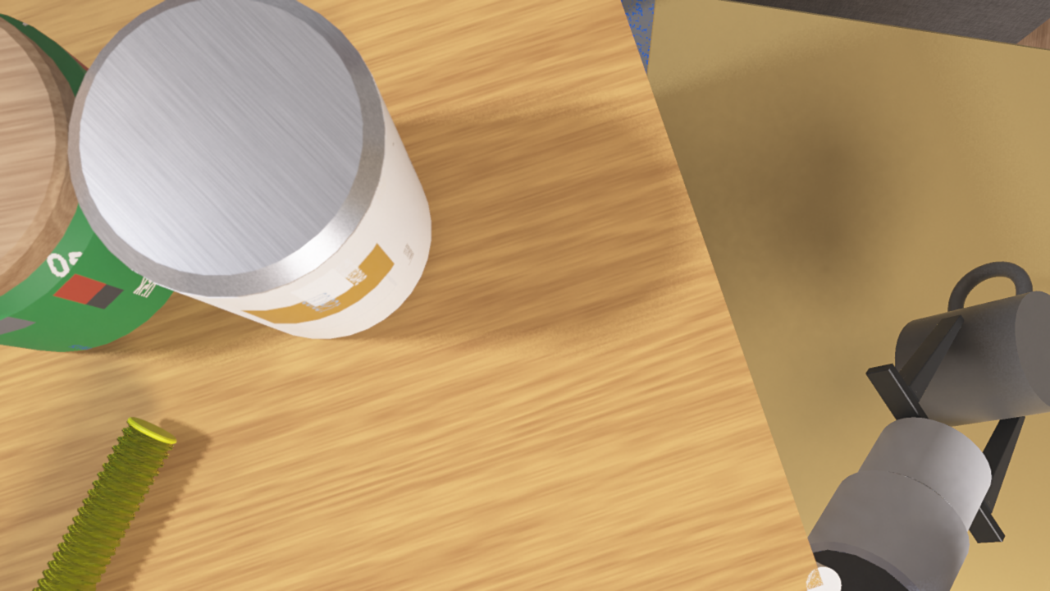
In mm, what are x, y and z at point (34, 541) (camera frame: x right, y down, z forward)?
(-148, 74, 343)

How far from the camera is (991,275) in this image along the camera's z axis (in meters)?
0.72

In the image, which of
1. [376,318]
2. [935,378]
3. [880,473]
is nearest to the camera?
[376,318]

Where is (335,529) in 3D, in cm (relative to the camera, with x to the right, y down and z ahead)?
(-5.7, 7.1, 34.3)

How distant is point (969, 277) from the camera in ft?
2.40

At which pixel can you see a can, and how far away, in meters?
[250, 166], 0.231 meters

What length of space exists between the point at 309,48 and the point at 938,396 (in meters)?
0.55

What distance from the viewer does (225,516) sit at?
0.34 m

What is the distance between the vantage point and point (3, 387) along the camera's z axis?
1.142 ft

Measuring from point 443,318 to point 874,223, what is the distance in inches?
22.61

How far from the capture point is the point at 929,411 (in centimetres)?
69.7

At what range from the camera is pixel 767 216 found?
84.6 cm

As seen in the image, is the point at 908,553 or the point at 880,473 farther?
the point at 880,473

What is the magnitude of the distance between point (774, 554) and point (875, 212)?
555 millimetres

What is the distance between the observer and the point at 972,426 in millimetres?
828

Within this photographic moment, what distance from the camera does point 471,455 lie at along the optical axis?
0.34m

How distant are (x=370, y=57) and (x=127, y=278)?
0.347 feet

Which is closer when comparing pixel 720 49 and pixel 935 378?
pixel 935 378
